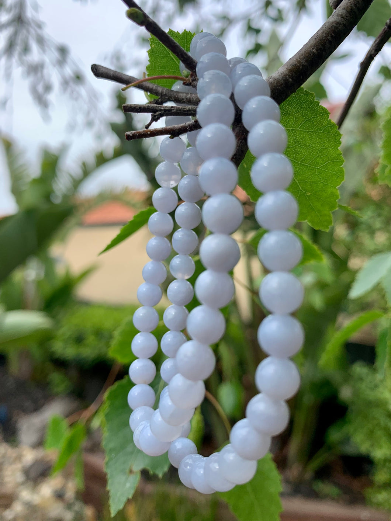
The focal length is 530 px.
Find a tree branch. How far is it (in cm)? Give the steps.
Location: (145, 85)
Edge pixels: (90, 68), (197, 103)
Span in pixels = √((197 - 90)² + (103 - 68)²) = 113 px
Actual span ≈ 2.4 cm
Depth = focal length × actual span / span in pixels = 530 × 2.4 / 113 = 11.3 cm
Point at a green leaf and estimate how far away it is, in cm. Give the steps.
Location: (307, 159)
Edge pixels: (301, 88), (314, 228)
Span in pixels = √((314 - 301)² + (228 - 88)²) = 141 px
Actual span ≈ 3.5 cm
Depth = focal length × actual span / span in pixels = 530 × 3.5 / 141 = 13.2 cm
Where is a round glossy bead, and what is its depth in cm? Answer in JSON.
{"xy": [277, 378], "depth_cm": 9.2}
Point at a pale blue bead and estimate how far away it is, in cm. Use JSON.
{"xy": [281, 292], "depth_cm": 9.1}
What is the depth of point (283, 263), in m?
0.091
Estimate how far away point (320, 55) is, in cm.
10.7
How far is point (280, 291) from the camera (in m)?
0.091
